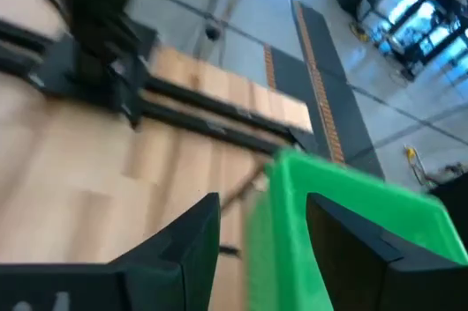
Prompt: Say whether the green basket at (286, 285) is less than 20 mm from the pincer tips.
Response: nope

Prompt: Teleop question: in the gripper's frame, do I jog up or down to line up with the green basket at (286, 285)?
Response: down

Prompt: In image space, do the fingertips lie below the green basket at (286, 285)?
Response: nope

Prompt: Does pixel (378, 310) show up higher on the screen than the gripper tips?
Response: nope

